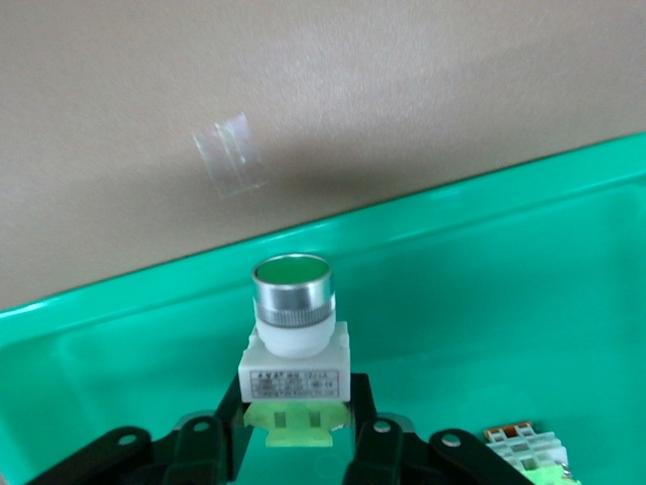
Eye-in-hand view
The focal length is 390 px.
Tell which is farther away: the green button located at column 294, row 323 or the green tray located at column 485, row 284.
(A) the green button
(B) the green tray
(B) the green tray
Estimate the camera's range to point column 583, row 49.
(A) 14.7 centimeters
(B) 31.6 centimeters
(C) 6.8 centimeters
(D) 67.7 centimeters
(A) 14.7 centimeters
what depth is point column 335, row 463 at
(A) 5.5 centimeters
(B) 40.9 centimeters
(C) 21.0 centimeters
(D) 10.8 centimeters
(C) 21.0 centimeters
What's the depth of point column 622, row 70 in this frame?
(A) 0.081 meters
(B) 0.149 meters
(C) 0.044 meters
(B) 0.149 meters
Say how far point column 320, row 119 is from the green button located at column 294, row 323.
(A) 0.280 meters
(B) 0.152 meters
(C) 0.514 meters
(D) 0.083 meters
(D) 0.083 meters
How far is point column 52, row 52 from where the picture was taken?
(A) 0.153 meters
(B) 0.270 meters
(A) 0.153 meters
